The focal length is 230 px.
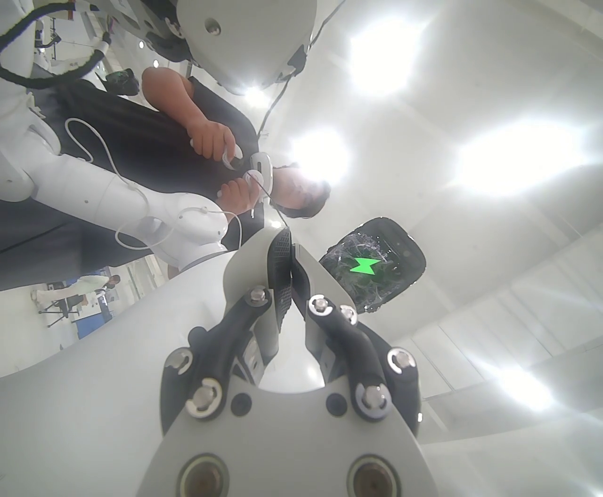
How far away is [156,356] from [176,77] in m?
0.740

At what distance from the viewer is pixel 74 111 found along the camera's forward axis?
58.1cm

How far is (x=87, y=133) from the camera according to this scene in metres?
0.587

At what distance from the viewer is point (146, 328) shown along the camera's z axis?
0.849 feet

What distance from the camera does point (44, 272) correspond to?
60.4cm

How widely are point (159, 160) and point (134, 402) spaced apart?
2.149ft

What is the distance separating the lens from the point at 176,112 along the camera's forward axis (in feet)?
2.024

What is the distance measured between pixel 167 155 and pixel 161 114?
5.13 inches

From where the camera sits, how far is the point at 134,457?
0.591 ft

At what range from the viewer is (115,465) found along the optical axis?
0.566 feet

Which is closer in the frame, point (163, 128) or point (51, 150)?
point (51, 150)

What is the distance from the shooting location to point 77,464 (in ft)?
0.542

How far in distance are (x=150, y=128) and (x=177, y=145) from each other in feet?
0.287

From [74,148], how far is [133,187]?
1.294ft

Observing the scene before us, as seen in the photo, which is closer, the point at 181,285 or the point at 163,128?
the point at 181,285

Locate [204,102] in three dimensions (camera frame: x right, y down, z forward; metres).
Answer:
(-0.287, -0.474, 0.715)

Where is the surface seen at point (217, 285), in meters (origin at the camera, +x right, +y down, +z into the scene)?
(-0.109, 0.055, 0.328)

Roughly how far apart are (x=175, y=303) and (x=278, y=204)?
669 millimetres

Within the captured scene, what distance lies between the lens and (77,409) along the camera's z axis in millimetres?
194

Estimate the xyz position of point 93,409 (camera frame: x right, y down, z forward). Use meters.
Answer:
(-0.189, 0.153, 0.197)
